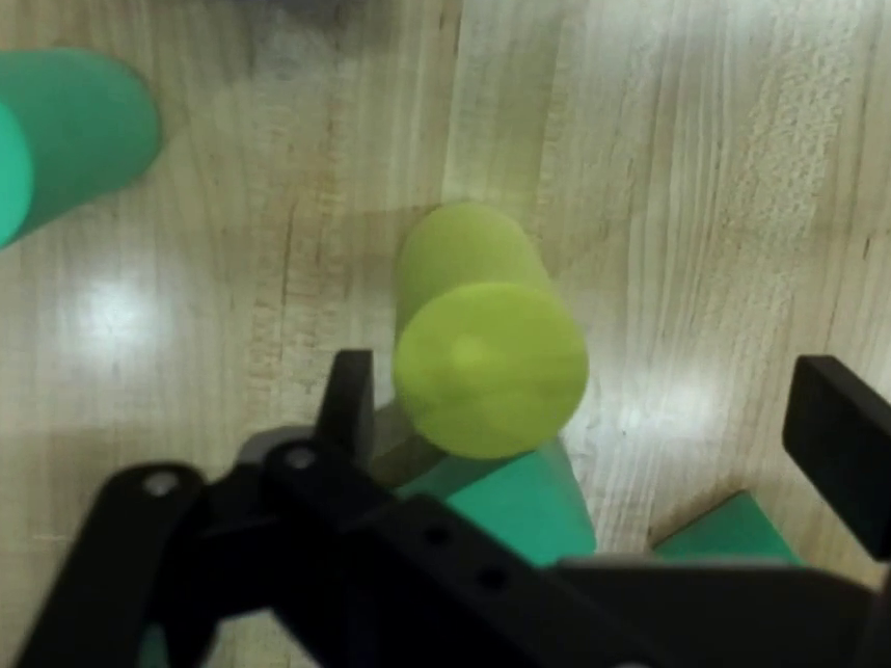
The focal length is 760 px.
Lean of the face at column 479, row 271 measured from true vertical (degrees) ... 2
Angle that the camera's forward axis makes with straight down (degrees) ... 21
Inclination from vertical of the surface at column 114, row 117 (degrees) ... 2
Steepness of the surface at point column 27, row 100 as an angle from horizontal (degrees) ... 88
